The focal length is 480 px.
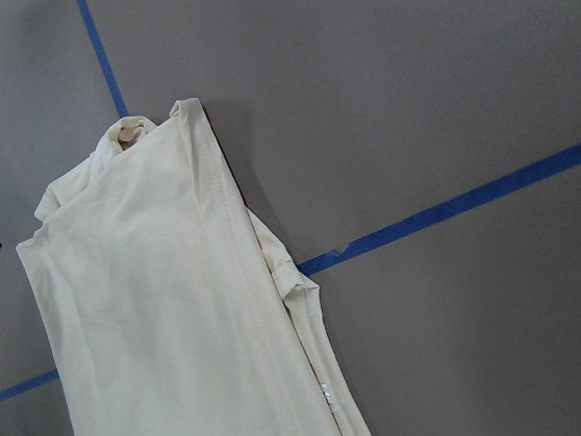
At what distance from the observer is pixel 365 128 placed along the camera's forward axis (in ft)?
0.99

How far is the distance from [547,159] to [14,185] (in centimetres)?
47.0

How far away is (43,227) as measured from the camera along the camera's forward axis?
43.6 centimetres

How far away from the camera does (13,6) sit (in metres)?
0.46

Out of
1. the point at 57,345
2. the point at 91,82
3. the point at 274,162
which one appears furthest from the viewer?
the point at 57,345

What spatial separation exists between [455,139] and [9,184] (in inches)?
16.96

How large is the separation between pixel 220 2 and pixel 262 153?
0.12 meters

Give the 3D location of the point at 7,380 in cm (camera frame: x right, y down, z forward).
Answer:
(-30.1, 17.3, 50.2)

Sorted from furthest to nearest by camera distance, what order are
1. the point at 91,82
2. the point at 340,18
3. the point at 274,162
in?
the point at 91,82 > the point at 274,162 > the point at 340,18

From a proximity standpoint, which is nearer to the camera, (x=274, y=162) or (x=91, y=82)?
(x=274, y=162)

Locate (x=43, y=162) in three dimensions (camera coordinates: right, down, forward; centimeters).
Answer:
(-23.7, -5.3, 45.5)

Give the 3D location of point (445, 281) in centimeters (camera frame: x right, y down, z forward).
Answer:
(9.1, 3.7, 28.6)

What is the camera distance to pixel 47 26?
1.443 feet

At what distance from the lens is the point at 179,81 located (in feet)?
1.22

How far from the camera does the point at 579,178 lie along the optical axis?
252mm

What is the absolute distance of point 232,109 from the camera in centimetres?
35.1

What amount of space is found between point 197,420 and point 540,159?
0.997 ft

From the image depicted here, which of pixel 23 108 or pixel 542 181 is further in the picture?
pixel 23 108

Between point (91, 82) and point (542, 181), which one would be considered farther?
point (91, 82)

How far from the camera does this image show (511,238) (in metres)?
0.27

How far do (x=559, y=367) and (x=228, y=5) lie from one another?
313mm

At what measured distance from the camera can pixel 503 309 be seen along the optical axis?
0.27 metres

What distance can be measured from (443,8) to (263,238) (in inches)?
7.14
